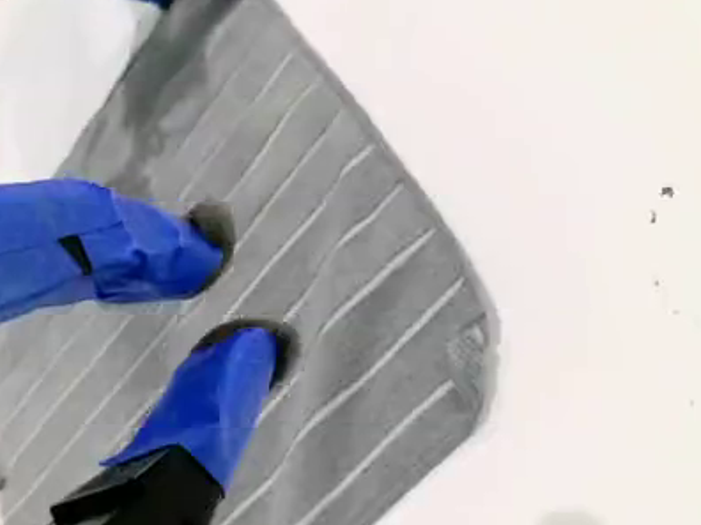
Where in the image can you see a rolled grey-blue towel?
There isn't a rolled grey-blue towel in this view.

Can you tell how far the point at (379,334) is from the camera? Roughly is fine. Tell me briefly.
Around 28 cm.

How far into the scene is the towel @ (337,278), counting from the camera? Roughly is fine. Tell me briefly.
Estimated at 30 cm.

